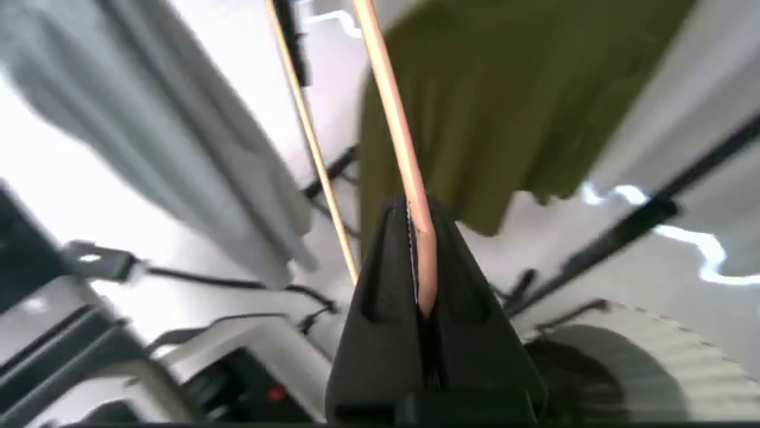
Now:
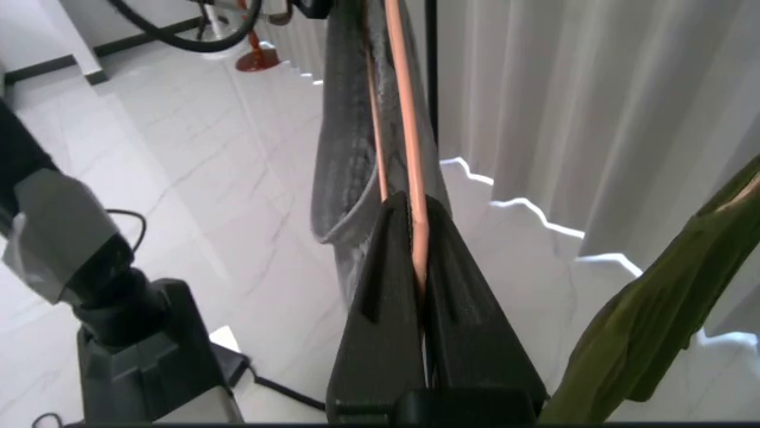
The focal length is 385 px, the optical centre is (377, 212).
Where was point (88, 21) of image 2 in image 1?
out of view
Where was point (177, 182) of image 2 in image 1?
out of view
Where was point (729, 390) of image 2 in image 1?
[563, 207]
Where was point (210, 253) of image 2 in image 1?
[58, 149]
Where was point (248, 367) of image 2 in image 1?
[137, 261]
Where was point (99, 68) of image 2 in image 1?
out of view
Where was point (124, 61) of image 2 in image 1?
out of view
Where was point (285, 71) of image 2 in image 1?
out of view
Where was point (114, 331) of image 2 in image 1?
out of view
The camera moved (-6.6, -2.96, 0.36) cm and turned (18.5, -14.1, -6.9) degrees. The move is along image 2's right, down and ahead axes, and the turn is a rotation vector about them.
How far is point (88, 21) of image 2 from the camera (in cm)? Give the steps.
Match in image 1: out of view, so can't triangulate
Estimated depth ≈ 322.1 cm
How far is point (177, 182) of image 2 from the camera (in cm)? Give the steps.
Match in image 1: out of view, so can't triangulate
Estimated depth ≈ 201.5 cm
